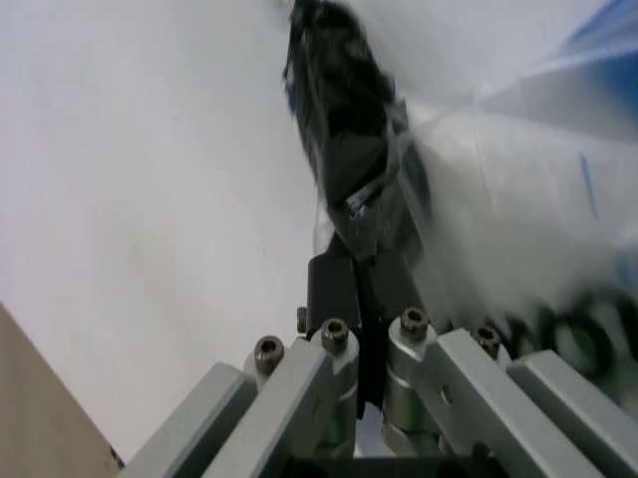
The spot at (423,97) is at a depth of 183 mm.
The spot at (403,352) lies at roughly 87 mm from the camera.
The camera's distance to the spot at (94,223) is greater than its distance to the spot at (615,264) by 260 mm.
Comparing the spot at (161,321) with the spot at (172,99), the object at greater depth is the spot at (161,321).
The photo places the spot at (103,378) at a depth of 581 mm.
